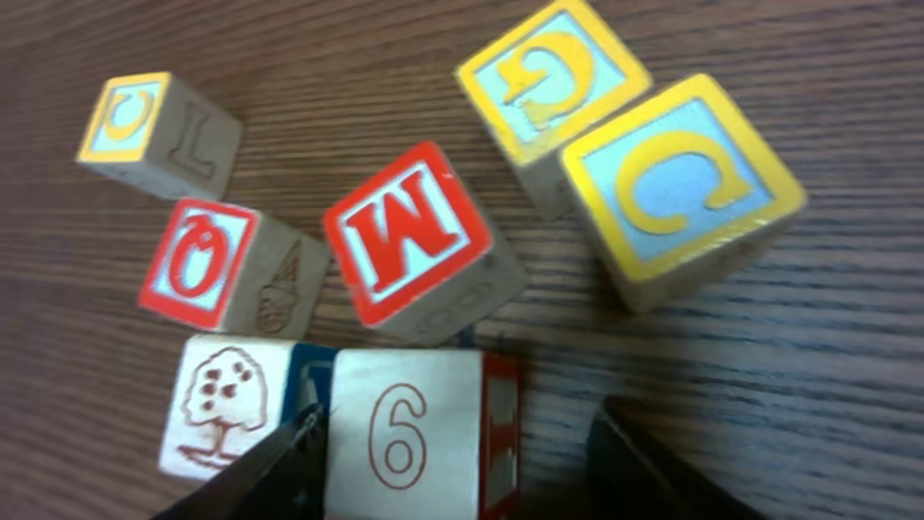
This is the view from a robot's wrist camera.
Operator: To get to the whitish block near column 162, row 137 in this view, which way must the cube near column 556, row 74 slide, left or right?
Robot: left
Operator: Is the whitish block near column 162, row 137 supposed to come closer to the camera or go farther from the camera to get to the cube near column 556, row 74?
Robot: closer
